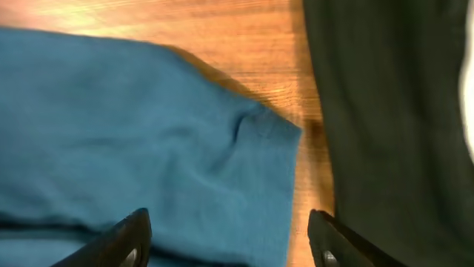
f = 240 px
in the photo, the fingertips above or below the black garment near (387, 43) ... below
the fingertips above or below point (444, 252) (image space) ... above
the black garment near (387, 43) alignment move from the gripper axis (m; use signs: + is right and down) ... [0.087, -0.061]
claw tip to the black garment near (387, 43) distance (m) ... 0.129
